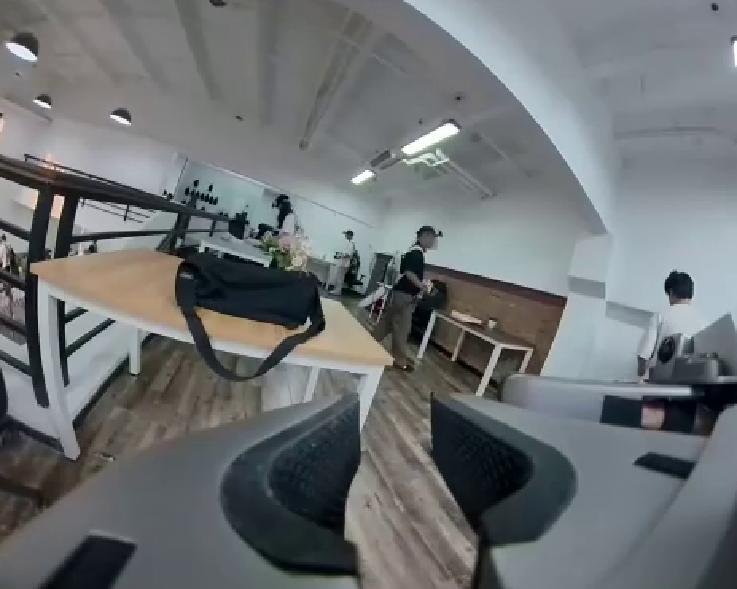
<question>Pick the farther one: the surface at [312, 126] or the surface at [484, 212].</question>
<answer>the surface at [312, 126]</answer>
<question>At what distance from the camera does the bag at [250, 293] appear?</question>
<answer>~0.76 m</answer>
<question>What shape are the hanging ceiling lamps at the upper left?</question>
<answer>They are dome-shaped, with round open bottoms.</answer>
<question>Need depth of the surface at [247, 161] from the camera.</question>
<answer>~5.18 m</answer>
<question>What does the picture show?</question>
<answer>A gripper's view of a white-walled room with a black bag and flowers on a wooden-topped table, a railing on the left, and several people in the background.</answer>
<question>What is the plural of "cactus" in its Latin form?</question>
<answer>Cacti</answer>
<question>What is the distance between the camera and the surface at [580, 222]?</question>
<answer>~2.10 m</answer>
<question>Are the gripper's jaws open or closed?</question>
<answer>The gripper's jaws are open, with a gap between them.</answer>
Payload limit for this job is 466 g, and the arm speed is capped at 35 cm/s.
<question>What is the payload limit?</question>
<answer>466 g</answer>
